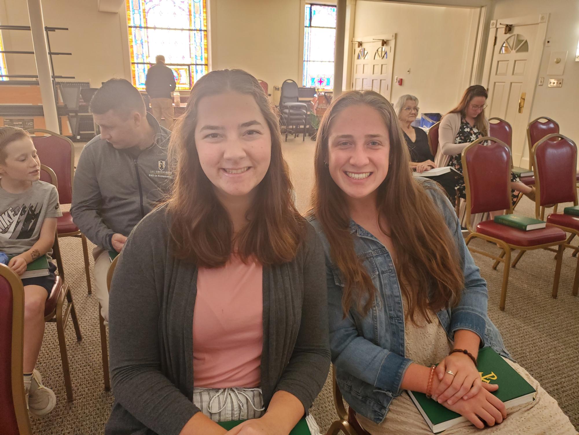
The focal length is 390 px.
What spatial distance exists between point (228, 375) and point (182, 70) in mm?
10408

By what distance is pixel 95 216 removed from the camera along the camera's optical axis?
6.02 feet

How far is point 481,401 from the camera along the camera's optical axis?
93 centimetres

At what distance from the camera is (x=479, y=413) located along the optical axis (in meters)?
0.92

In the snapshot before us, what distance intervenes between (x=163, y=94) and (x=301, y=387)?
6588 mm

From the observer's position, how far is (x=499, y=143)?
2.65 m

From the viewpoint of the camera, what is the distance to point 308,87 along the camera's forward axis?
11.0m

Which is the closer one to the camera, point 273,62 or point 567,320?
point 567,320

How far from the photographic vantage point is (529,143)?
429 cm

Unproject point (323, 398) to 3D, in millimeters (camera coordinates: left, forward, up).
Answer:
(-153, 1793, -824)

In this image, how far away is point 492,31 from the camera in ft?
21.6

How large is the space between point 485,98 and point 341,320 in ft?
9.91

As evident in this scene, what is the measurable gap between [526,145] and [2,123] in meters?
8.68

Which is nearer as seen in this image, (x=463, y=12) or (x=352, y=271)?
(x=352, y=271)

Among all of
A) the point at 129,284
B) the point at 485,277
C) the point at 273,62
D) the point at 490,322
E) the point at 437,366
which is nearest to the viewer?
the point at 129,284

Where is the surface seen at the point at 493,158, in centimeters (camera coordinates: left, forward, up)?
(-135, 261, 39)

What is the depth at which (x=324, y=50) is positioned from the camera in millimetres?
11141

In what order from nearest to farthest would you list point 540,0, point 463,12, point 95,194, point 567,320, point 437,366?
point 437,366 < point 95,194 < point 567,320 < point 540,0 < point 463,12

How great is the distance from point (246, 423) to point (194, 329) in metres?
0.23

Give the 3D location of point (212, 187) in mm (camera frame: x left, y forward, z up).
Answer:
(192, 975, 74)

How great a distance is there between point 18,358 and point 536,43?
7236 mm

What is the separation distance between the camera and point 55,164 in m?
2.63

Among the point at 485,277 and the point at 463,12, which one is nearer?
the point at 485,277
